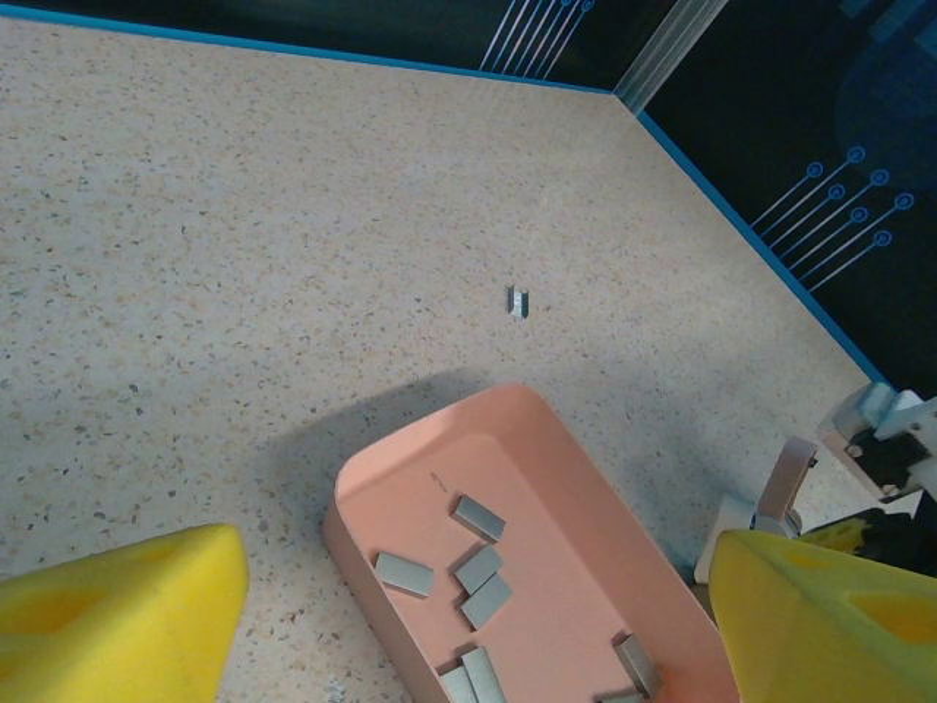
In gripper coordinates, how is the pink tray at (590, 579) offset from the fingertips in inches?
Right: 2.4 inches, then down: 6.7 inches, then forward: 5.8 inches.
